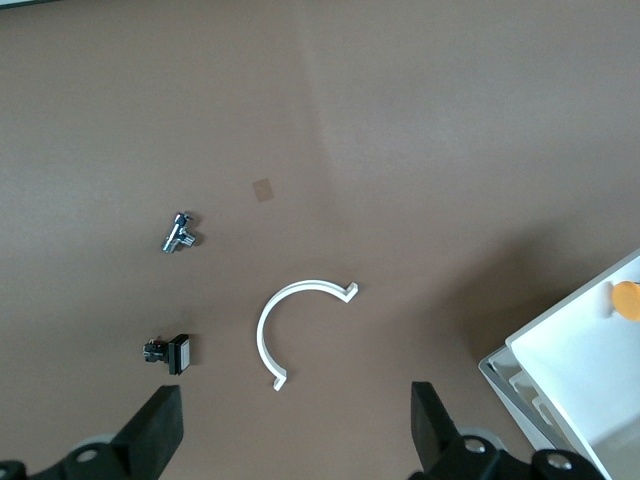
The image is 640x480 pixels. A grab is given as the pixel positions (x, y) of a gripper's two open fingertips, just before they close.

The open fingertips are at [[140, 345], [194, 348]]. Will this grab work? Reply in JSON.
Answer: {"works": true}

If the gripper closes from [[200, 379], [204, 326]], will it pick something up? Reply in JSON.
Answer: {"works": false, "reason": "misses"}

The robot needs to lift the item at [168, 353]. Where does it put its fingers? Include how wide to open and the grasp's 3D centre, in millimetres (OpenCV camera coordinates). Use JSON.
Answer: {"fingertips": [[170, 325], [171, 378]], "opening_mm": 82, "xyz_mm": [-224, 159, 568]}

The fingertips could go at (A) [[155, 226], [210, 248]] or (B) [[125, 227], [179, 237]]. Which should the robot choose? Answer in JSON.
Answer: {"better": "A", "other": "finger_hits_object"}

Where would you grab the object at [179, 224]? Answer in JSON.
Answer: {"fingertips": [[165, 228], [202, 243]]}

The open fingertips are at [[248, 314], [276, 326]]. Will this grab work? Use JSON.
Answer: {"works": true}

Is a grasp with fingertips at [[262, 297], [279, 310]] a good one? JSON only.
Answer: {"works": true}

